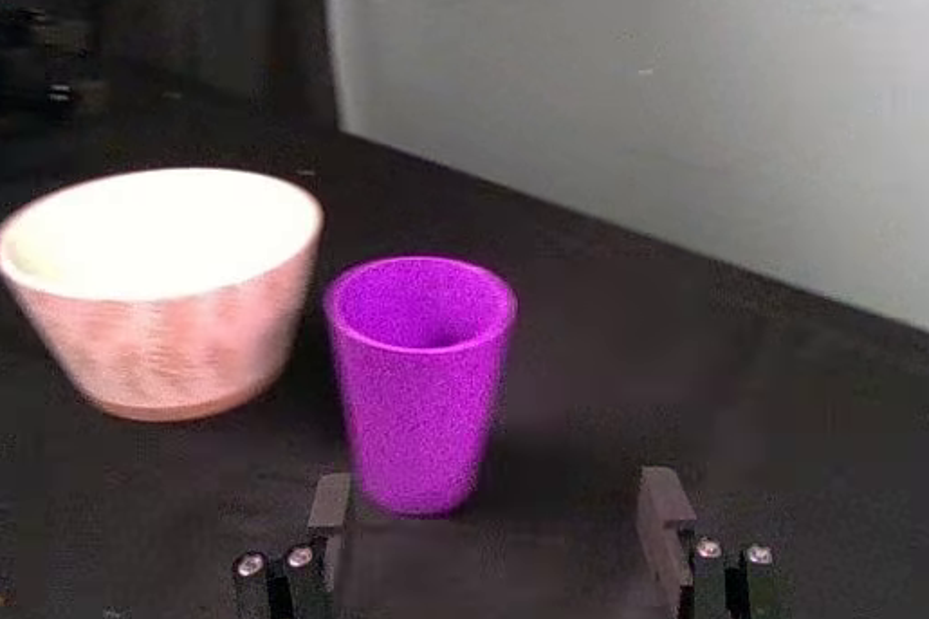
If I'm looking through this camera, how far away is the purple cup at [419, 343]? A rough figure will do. Roughly 30 cm.
